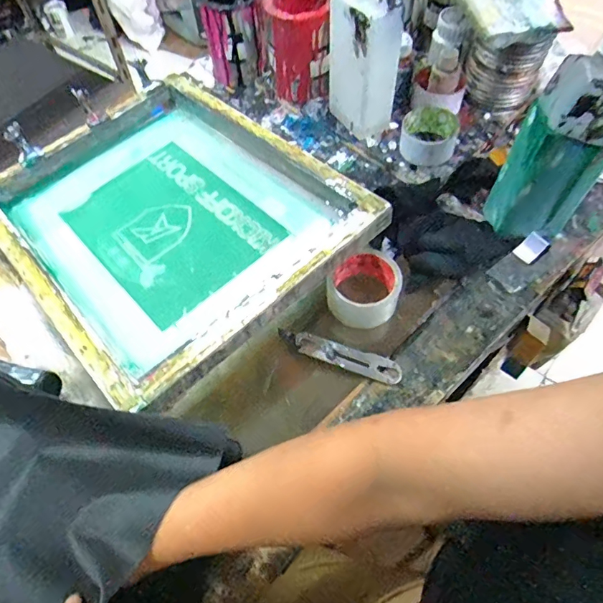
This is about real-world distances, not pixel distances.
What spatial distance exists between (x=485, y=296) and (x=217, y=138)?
0.480 meters

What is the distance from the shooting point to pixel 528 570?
1.280ft

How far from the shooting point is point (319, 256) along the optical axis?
54.2 cm

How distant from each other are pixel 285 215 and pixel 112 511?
434mm

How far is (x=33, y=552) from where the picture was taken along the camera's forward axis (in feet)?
1.394

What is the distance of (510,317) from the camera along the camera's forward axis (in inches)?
23.78

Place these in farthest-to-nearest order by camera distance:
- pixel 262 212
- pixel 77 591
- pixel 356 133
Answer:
pixel 356 133 > pixel 262 212 > pixel 77 591

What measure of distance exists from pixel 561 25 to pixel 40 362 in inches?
33.03

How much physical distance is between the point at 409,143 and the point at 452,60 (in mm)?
133

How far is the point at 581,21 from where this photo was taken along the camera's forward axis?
85.17 inches

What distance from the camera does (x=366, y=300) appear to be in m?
0.608

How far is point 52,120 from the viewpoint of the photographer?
1491 millimetres

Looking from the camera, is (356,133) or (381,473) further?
(356,133)

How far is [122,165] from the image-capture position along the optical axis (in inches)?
29.84

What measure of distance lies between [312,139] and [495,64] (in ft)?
0.960

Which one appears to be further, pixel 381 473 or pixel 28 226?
pixel 28 226

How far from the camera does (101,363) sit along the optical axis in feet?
1.635

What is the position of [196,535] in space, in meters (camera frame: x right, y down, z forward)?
(-0.087, 0.194, 0.380)

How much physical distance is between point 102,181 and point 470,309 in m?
0.603

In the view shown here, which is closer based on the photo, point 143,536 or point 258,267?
point 143,536

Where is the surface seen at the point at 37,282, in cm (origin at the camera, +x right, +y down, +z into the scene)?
(-33.5, -2.4, 57.0)

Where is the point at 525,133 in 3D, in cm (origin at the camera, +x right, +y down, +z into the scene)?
(25.6, -19.3, 53.5)

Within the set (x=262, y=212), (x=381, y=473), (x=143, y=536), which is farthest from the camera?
(x=262, y=212)
